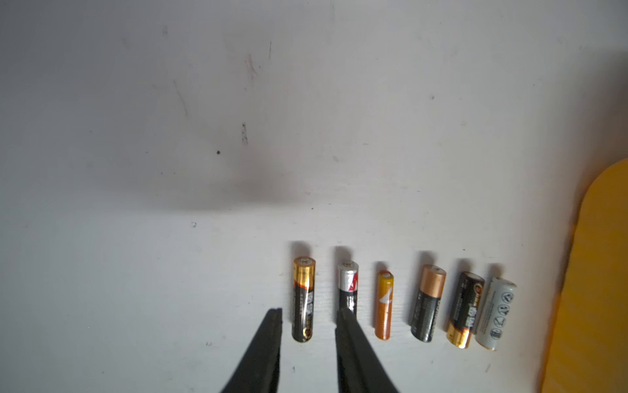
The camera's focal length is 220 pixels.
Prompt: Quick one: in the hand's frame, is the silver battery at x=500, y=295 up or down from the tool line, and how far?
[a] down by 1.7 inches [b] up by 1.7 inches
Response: [a] down by 1.7 inches

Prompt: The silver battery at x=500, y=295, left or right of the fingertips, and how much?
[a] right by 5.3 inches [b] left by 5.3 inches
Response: [a] right by 5.3 inches

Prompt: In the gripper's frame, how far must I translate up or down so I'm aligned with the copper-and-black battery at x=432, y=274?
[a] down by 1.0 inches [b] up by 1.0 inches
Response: [a] down by 1.0 inches

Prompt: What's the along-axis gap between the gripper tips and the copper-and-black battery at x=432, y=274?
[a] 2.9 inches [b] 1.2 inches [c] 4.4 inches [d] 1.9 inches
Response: [d] 1.9 inches

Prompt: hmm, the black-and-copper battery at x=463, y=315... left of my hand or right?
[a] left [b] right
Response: [b] right

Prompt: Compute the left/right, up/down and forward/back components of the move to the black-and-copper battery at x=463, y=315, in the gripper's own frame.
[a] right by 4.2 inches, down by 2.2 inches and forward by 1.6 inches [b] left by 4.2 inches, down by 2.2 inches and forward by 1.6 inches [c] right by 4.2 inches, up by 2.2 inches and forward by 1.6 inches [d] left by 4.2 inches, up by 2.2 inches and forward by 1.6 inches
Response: [a] right by 4.2 inches, down by 2.2 inches and forward by 1.6 inches

